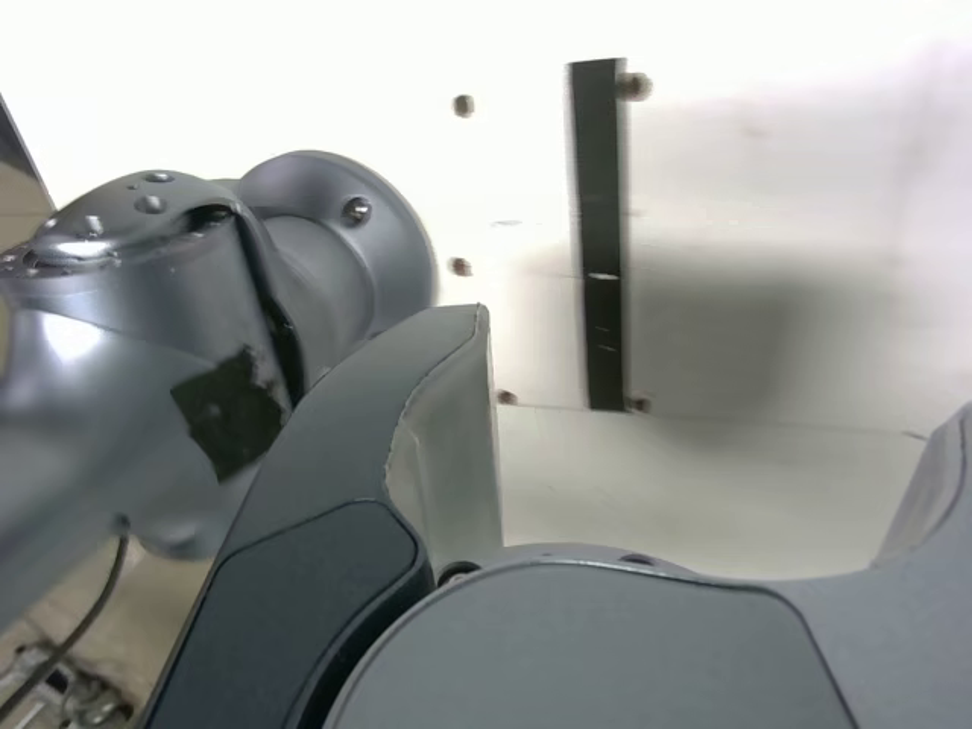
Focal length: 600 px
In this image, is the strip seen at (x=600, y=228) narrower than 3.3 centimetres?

yes

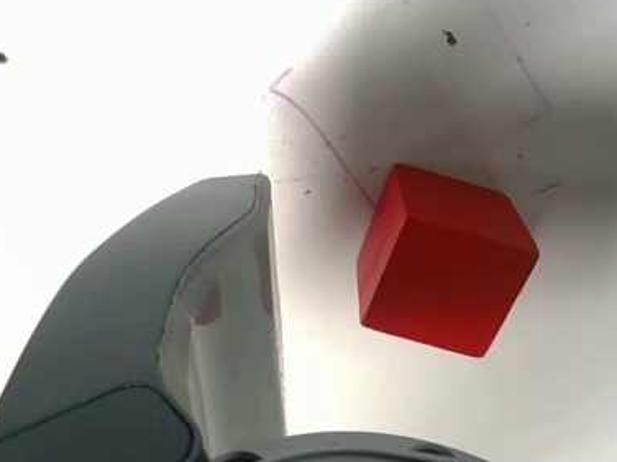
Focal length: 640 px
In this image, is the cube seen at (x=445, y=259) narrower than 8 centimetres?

yes

